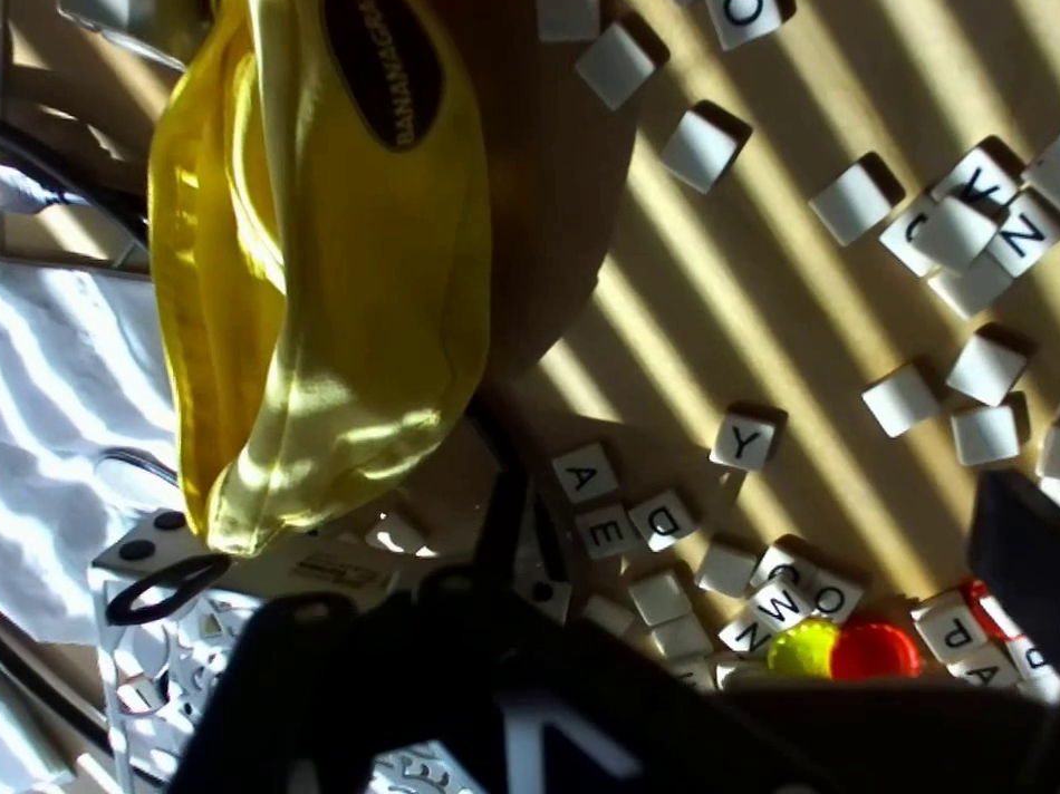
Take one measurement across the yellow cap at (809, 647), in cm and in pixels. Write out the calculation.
True size ≈ 2.2 cm
Edge pixels: (770, 645), (833, 649)
Size in pixels = √((833 − 770)² + (649 − 645)²) = 63 px
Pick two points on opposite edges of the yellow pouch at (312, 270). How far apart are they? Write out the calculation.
True size ≈ 10.9 cm
Edge pixels: (153, 276), (490, 264)
Size in pixels = √((490 − 153)² + (276 − 264)²) = 337 px
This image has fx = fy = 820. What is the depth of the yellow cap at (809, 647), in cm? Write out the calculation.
Depth = focal length × true size ÷ size in pixels = 820 × 2.2 ÷ 63 = 28.6 cm
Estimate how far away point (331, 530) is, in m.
0.32
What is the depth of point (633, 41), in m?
0.25
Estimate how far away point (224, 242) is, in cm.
26.8
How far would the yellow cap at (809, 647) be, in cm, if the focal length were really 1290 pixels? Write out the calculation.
Depth = focal length × true size ÷ size in pixels = 1290 × 2.2 ÷ 63 = 45.0 cm
